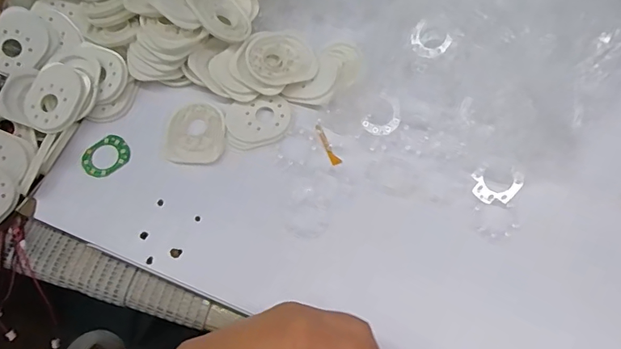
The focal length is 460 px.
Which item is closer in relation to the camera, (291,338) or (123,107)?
(291,338)

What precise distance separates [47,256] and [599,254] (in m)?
0.423

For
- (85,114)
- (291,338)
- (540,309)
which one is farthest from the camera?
(85,114)

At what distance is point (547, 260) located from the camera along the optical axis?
1.124ft

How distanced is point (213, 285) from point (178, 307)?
42 mm

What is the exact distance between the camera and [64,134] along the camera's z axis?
365mm

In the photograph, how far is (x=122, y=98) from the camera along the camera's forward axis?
1.260 ft

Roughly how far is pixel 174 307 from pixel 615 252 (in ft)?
1.079

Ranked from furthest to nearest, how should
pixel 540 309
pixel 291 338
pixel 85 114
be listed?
pixel 85 114 → pixel 540 309 → pixel 291 338

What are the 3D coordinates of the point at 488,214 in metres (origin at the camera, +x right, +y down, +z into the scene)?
(0.134, 0.030, 0.354)

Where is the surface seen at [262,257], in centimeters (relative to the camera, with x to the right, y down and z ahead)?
(-3.7, 6.3, 34.4)

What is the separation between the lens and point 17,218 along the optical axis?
14.52 inches

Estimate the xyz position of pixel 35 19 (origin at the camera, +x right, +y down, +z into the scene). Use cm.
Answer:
(-23.7, -13.4, 38.0)

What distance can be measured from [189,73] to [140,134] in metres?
0.067

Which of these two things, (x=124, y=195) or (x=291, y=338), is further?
(x=124, y=195)

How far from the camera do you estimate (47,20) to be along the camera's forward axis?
38.4 centimetres

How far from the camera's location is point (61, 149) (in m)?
0.368

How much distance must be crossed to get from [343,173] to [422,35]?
0.453ft

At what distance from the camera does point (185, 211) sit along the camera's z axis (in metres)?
0.354

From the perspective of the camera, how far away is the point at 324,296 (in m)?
0.338

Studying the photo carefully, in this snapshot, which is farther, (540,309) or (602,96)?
(602,96)

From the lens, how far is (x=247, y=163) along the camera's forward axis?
36.6 centimetres

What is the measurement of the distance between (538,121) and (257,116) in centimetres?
22.0
